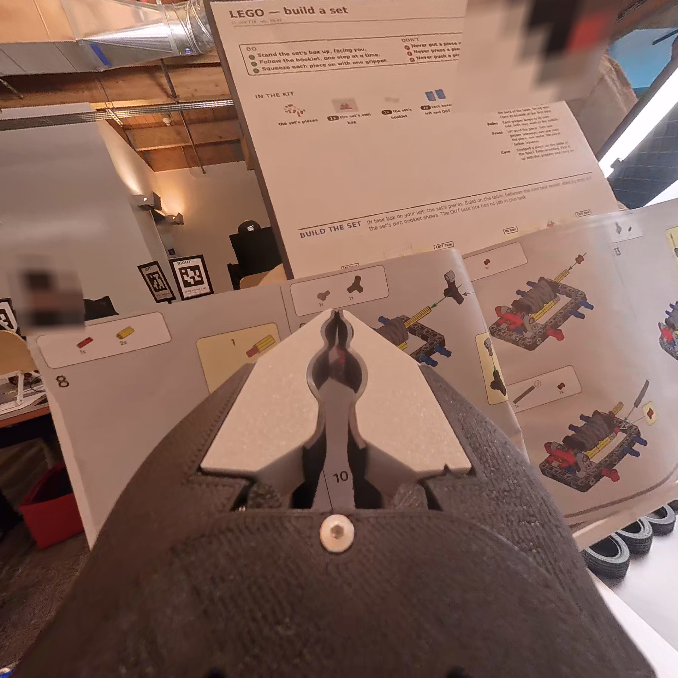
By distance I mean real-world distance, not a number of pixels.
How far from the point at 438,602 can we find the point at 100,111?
4.638 meters

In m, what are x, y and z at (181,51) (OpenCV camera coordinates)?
(-1.176, -2.151, 2.127)

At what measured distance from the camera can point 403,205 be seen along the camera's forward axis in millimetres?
207

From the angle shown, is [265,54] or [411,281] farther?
[265,54]

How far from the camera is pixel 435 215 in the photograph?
21.0 cm

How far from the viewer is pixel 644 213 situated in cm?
23.9

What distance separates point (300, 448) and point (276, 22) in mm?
312

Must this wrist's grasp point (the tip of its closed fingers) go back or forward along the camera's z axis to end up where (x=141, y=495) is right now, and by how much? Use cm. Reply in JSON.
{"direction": "back", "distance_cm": 9.4}

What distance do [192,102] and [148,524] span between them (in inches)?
173.85

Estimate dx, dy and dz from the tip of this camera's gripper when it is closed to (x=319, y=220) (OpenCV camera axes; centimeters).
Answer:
(-1.3, -6.6, 4.0)

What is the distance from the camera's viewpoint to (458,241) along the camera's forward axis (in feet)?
0.687

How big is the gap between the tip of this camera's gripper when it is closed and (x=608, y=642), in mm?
132

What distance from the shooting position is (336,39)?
226mm

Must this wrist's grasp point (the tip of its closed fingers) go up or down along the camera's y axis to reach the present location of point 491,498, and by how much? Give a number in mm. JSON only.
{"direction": "down", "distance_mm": 48}

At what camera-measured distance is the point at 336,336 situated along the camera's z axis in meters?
0.138

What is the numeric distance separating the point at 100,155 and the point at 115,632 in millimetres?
4753

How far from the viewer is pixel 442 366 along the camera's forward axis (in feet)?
0.564

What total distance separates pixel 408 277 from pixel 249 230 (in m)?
1.747

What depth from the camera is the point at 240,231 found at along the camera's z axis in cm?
172.5

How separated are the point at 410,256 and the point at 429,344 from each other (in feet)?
0.174

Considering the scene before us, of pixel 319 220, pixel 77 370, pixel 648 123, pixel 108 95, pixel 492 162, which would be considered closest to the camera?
pixel 77 370

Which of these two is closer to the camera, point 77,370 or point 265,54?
point 77,370

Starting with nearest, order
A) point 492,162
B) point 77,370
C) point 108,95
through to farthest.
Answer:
point 77,370, point 492,162, point 108,95

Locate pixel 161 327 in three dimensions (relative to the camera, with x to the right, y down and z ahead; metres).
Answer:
(-0.093, -0.006, 0.149)

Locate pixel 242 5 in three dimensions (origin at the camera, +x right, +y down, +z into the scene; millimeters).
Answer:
(-74, -255, 217)

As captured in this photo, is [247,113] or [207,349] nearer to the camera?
[207,349]

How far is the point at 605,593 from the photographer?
0.889ft
